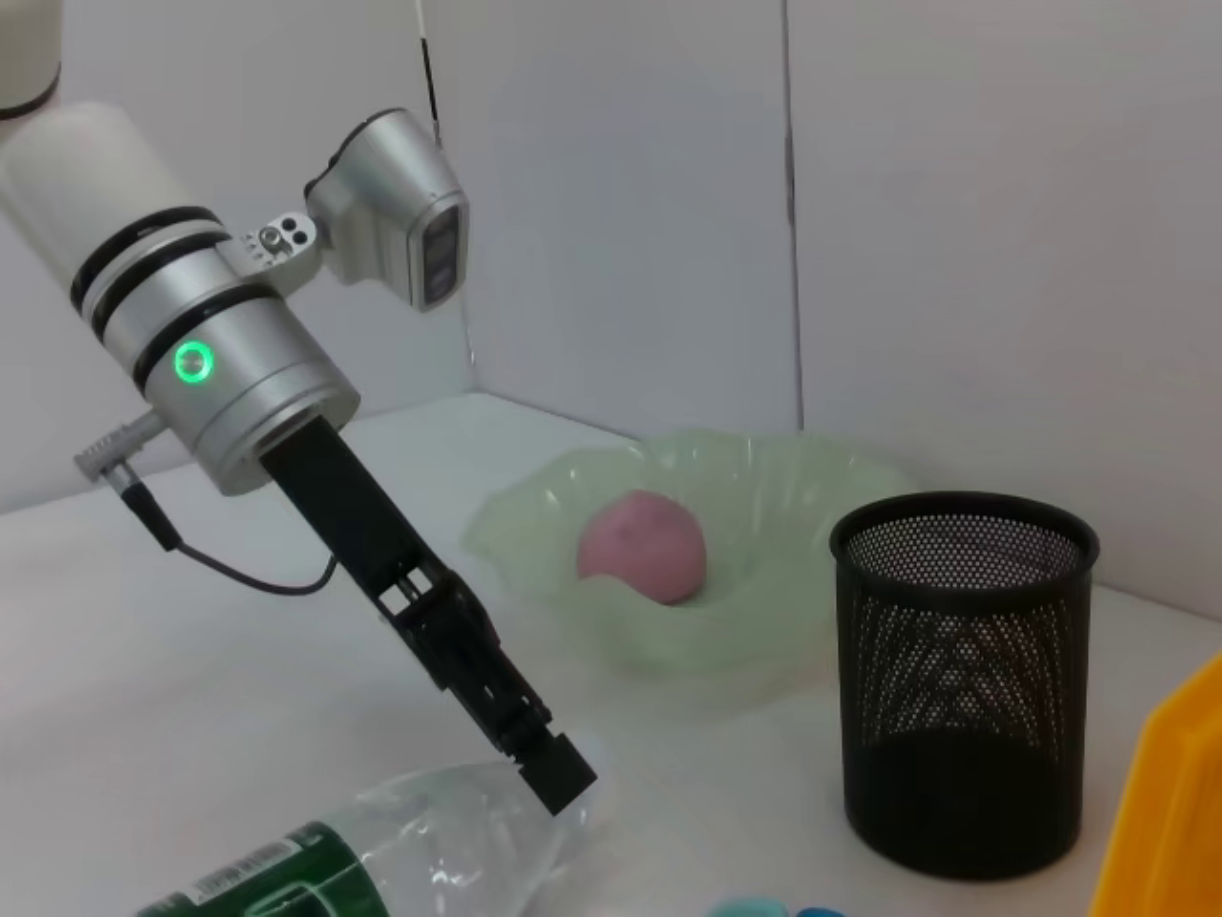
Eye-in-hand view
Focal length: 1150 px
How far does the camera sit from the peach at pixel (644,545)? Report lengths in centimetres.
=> Approximately 56.9 cm
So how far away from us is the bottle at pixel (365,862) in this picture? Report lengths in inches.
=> Approximately 13.5 in
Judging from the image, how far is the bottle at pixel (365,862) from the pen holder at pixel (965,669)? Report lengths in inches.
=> Approximately 7.4 in
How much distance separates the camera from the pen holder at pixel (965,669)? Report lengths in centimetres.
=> Approximately 34.9 cm
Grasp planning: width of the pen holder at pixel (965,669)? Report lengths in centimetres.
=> Approximately 7.5 cm
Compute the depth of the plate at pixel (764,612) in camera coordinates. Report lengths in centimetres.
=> Approximately 50.3 cm
